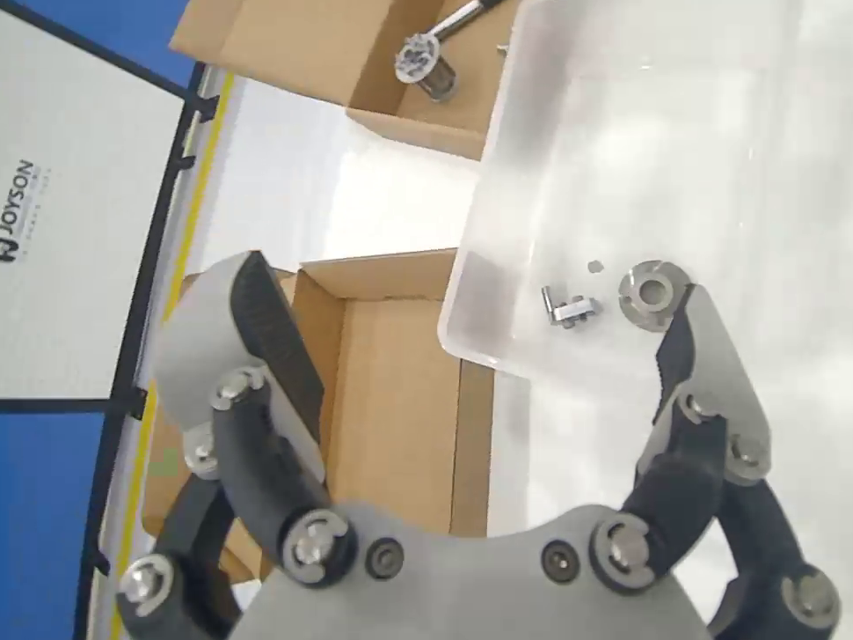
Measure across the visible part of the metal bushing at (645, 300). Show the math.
Physical span: about 5.3 cm
Edges: (634, 324), (665, 261)
Apparent span = sqrt((665 - 634)^2 + (324 - 261)^2) = 70 px
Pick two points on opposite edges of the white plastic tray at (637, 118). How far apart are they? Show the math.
Physical span: about 21.0 cm
Edges: (490, 126), (761, 195)
Apparent span = sqrt((761 - 490)^2 + (195 - 126)^2) = 280 px
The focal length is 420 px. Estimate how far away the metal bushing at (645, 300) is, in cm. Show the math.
Depth = focal length * physical span / apparent span = 420 * 5.3 / 70 = 31.8 cm
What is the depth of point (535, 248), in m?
0.38
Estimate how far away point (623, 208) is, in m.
0.35
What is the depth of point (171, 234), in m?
1.89
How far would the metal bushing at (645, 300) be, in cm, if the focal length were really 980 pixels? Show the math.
Depth = focal length * physical span / apparent span = 980 * 5.3 / 70 = 74.2 cm
